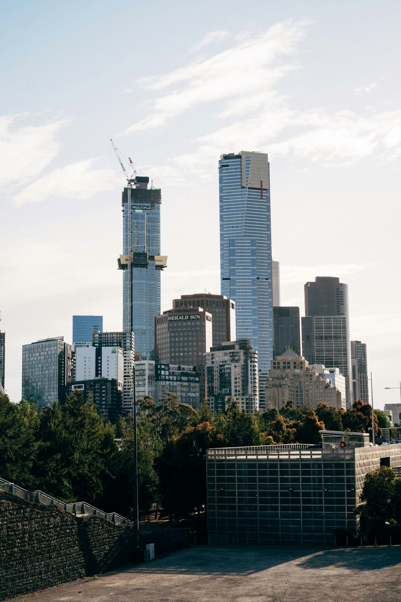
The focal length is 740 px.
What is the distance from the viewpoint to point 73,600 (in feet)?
163

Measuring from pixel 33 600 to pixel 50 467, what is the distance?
27593 mm

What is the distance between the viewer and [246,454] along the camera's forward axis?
73375mm

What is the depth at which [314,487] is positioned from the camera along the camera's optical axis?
70.6 meters

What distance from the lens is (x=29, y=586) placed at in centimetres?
5300

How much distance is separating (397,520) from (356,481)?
5.15 metres

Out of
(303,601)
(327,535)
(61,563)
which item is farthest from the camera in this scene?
(327,535)

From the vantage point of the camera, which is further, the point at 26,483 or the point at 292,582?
the point at 26,483

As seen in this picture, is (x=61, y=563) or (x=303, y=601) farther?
(x=61, y=563)

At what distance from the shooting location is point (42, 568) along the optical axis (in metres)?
54.4

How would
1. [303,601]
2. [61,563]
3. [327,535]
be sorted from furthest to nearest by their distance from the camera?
[327,535] → [61,563] → [303,601]

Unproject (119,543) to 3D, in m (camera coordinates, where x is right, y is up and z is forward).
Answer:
(-6.92, -20.65, 63.22)

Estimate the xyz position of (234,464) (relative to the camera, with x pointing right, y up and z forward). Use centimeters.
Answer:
(338, -1608, 7319)

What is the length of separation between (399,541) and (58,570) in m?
31.9

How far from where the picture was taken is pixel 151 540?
66.8 m

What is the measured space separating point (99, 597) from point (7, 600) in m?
6.24

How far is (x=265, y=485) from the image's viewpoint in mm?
71812

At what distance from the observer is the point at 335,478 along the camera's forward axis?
231 ft

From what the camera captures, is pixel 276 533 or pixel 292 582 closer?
pixel 292 582

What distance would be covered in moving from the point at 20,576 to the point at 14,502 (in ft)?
17.0

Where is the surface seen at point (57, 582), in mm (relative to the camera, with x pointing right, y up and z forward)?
(-10685, -21115, 55625)

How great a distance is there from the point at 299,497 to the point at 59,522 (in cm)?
2476

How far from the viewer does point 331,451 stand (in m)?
71.1
